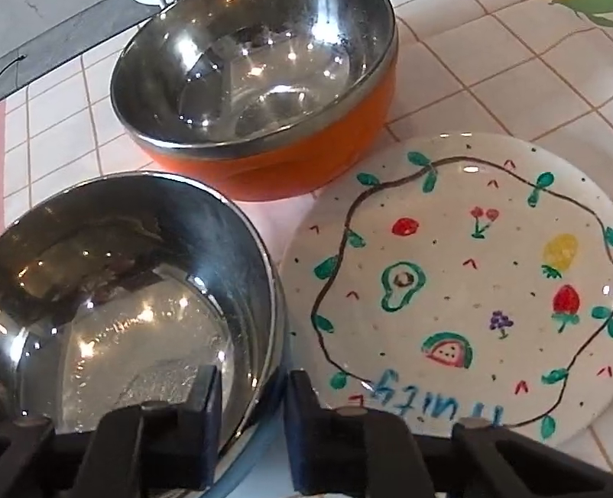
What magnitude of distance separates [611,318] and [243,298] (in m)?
0.138

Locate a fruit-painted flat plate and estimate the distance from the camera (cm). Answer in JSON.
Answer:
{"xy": [470, 281], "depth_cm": 22.2}

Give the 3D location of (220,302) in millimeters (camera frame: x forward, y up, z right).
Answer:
(180, -17, -27)

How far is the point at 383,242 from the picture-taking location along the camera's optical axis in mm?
241

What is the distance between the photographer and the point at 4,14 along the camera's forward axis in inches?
47.08

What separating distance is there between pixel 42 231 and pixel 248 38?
0.142m

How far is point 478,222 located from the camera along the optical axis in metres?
0.235

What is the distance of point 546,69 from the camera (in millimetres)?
282

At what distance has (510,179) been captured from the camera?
0.240 metres

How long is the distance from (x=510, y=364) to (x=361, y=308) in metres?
0.063

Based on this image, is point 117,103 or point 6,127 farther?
point 6,127

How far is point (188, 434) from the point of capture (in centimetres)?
9.4

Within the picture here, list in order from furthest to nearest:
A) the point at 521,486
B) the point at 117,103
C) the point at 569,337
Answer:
the point at 117,103, the point at 569,337, the point at 521,486

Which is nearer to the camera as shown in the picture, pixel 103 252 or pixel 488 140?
pixel 103 252

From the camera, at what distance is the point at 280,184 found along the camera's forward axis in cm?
23.1

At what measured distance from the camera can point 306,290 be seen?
0.233 m

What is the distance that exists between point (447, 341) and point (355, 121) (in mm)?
91

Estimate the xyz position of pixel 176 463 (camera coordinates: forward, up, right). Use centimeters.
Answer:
(8.8, -3.5, -2.1)
